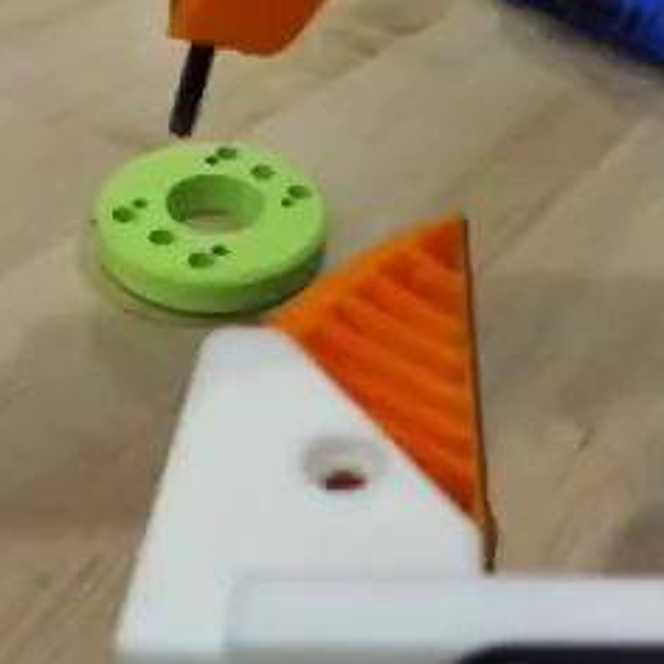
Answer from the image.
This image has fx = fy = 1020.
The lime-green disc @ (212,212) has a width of 8.5 cm.
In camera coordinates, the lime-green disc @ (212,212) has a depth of 42.1 cm.
